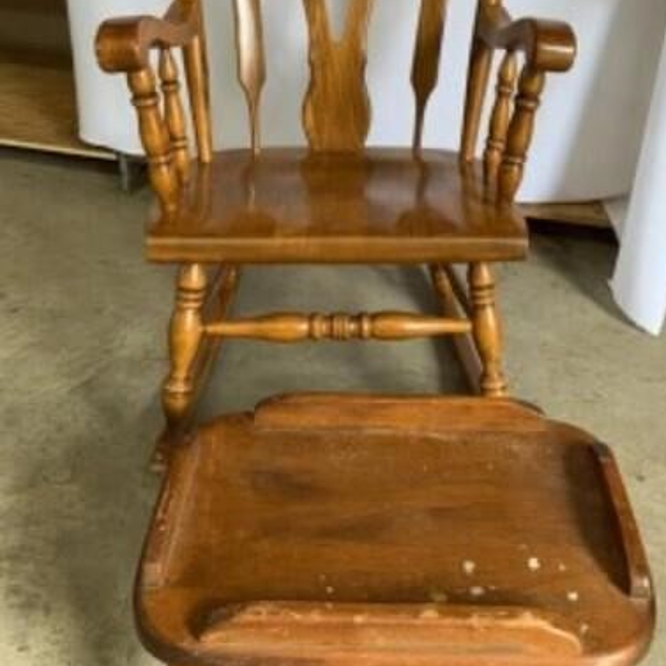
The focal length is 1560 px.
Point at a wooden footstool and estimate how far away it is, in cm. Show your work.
Position in the image: (394, 560)
Edges: (143, 550), (645, 567)
Size in pixels = √((645 − 143)² + (567 − 550)²) = 502 px
Actual size ≈ 54.2 cm
Depth = focal length × actual size ÷ size in pixels = 1560 × 54.2 ÷ 502 = 168.4 cm
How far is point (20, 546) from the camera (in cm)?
197.8
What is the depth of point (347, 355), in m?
2.341
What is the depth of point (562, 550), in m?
1.688
